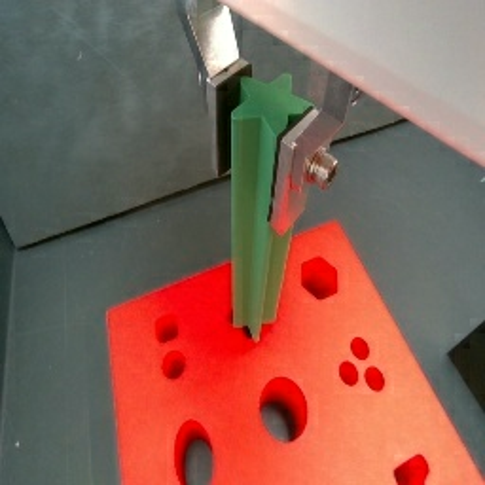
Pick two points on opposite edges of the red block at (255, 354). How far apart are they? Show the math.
Real size: about 24.4 cm
Edge pixels: (110, 354), (412, 354)
Size in the image = 412 - 110 = 302 px
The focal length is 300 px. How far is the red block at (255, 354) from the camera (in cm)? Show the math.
Distance from the camera = focal length * real size / size in the image = 300 * 24.4 / 302 = 24.2 cm
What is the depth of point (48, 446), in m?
0.251
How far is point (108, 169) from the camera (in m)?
0.354
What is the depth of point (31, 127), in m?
0.328
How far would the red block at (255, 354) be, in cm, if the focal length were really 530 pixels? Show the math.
Distance from the camera = focal length * real size / size in the image = 530 * 24.4 / 302 = 42.8 cm
